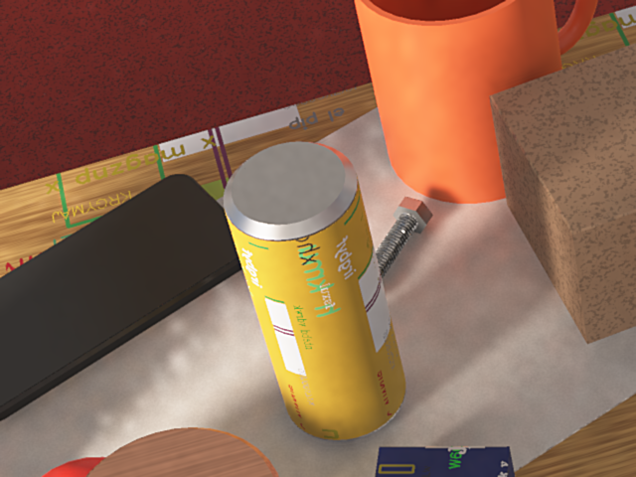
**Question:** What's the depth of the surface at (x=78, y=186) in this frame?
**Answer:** about 99.9 cm

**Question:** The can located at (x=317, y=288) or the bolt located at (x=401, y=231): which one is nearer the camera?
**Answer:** the can

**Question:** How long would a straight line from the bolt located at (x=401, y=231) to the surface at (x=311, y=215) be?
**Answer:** about 16.2 cm

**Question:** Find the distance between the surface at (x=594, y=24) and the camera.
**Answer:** about 101.1 cm

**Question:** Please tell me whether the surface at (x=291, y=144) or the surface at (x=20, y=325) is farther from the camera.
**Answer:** the surface at (x=20, y=325)

